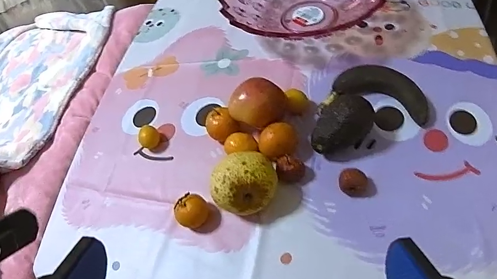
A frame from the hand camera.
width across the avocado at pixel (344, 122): 5.8 centimeters
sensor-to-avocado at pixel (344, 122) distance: 35.2 centimeters
